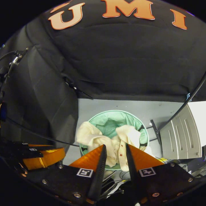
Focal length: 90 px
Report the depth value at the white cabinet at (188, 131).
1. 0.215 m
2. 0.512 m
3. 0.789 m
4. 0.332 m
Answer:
4. 0.332 m
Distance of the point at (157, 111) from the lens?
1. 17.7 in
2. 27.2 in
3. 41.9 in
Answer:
3. 41.9 in
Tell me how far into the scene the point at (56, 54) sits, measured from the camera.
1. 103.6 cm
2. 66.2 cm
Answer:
2. 66.2 cm
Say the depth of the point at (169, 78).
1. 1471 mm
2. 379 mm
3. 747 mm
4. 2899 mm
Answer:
3. 747 mm
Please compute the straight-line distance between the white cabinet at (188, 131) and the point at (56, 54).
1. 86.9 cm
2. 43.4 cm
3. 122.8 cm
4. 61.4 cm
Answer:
3. 122.8 cm
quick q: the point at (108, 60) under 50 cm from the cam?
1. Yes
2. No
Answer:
2. No
